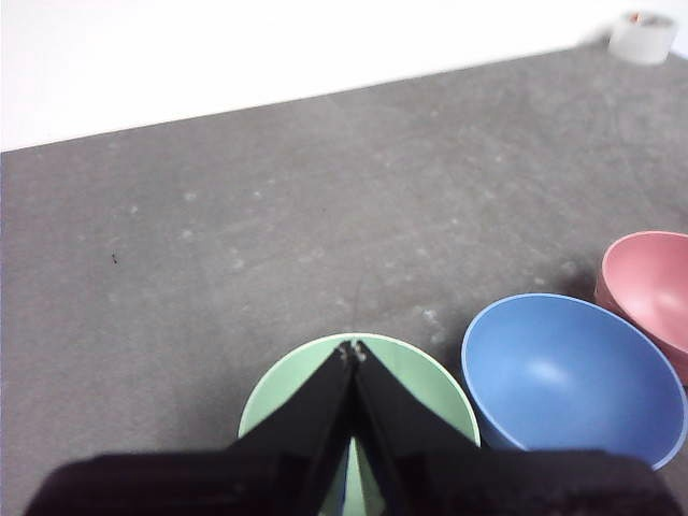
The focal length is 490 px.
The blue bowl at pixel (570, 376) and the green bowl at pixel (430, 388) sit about 5.5 inches from each other.
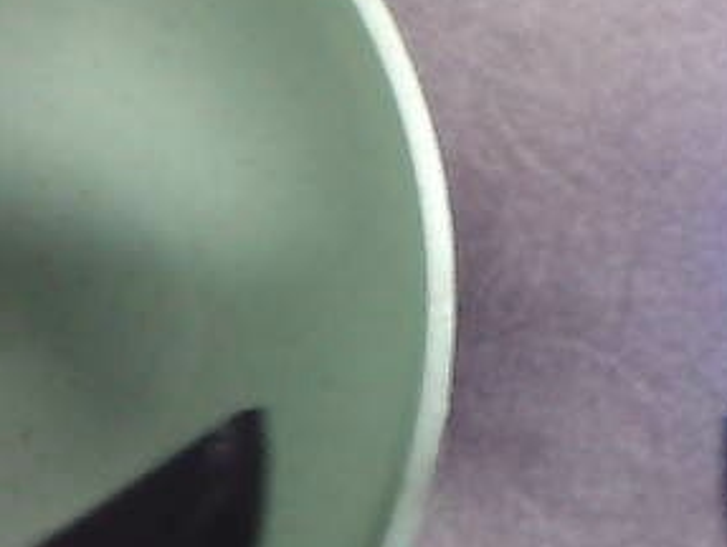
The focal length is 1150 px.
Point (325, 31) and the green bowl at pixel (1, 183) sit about 3.6 inches from each other.
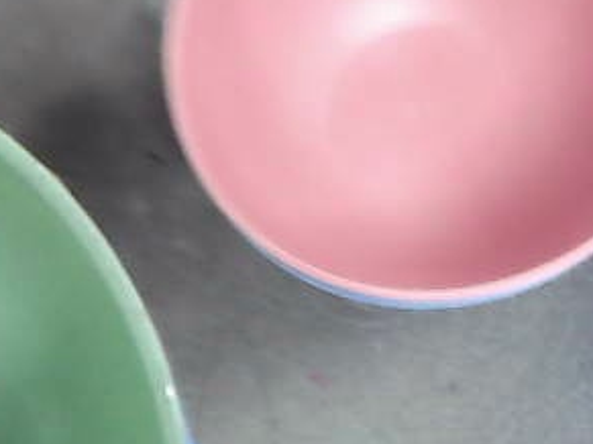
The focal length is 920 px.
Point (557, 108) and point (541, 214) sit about 1.9 inches from each other.
